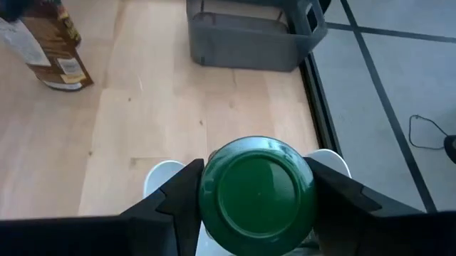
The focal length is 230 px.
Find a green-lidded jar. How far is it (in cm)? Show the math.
Position in the image: (257, 191)
Opposite edges: (199, 195), (315, 195)
Size in the image = 315 − 199 = 116 px
Real size ≈ 4.4 cm
Distance = focal length × real size / size in the image = 230 × 4.4 / 116 = 8.7 cm
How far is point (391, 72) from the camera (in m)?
1.838
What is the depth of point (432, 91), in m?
1.828
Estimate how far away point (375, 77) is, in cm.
177.5
